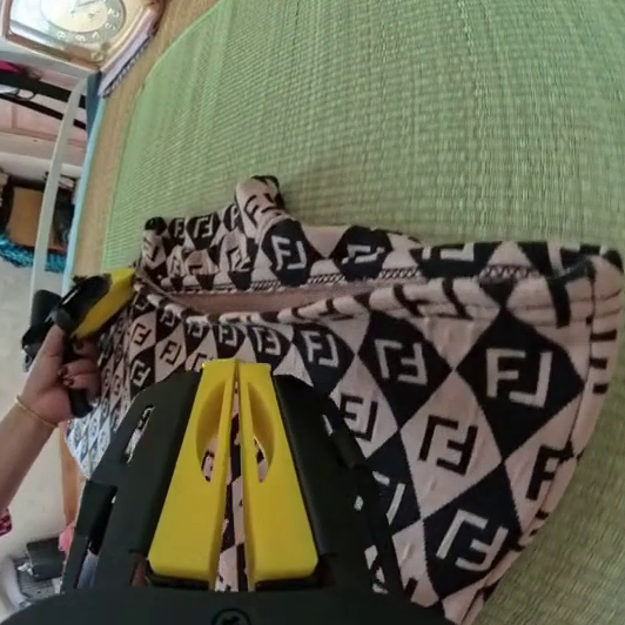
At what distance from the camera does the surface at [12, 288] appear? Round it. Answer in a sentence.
The distance between the lens and the surface at [12, 288] is 203 centimetres.
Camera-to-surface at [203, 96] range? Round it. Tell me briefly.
The scene depth at the surface at [203, 96] is 38 centimetres.
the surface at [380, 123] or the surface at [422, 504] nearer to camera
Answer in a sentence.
Comparing how far the surface at [380, 123] and the surface at [422, 504] are from the camera, the nearer is the surface at [422, 504].
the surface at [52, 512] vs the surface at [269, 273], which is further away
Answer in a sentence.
Depth comparison of the surface at [52, 512] and the surface at [269, 273]: the farther is the surface at [52, 512].
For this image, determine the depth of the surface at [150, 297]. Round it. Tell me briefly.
The surface at [150, 297] is at a depth of 35 centimetres.
